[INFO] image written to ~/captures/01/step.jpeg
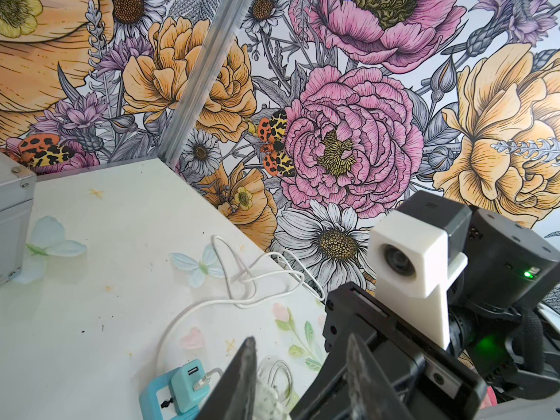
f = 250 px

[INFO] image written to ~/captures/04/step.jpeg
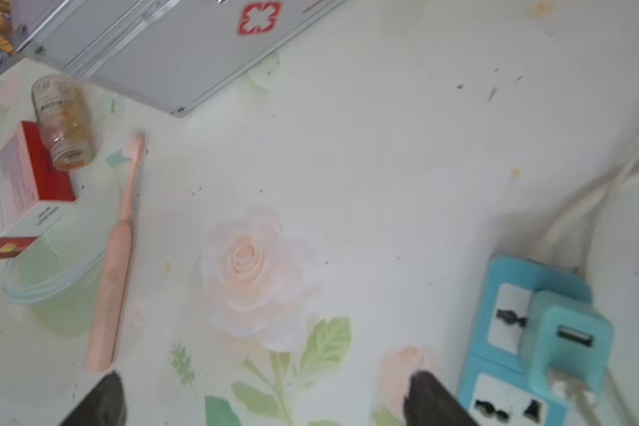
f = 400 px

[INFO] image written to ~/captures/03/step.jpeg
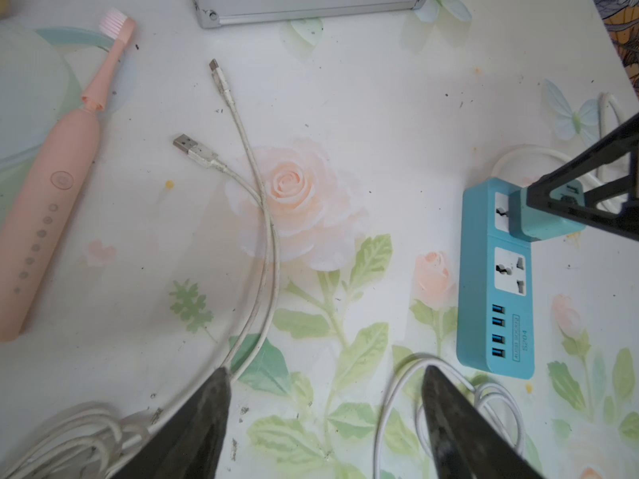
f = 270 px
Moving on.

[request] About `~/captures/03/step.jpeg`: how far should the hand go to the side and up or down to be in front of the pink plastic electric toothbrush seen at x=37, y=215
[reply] left by 17.3 cm; up by 2.4 cm
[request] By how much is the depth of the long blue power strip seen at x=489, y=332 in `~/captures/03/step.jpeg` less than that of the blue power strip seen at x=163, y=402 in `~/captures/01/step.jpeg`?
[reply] 8.5 cm
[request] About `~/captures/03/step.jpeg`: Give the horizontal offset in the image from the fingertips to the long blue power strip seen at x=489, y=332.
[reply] right by 12.8 cm
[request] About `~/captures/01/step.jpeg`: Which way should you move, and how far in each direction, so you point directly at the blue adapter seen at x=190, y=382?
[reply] left by 13.6 cm; down by 21.3 cm
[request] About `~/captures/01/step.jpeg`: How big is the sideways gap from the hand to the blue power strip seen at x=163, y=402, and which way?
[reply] left by 17.2 cm
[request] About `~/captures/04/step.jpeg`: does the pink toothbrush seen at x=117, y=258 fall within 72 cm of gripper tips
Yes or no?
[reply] yes
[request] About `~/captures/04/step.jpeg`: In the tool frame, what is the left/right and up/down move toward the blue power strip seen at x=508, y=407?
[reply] right by 13.4 cm; down by 12.5 cm
